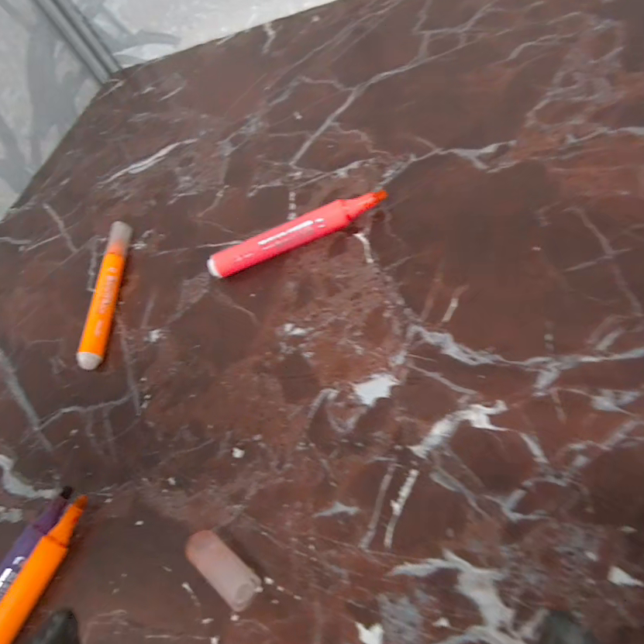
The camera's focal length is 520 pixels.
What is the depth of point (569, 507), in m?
0.188
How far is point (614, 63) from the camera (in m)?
0.290
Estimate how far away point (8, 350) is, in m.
0.445
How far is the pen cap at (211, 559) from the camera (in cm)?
22.8
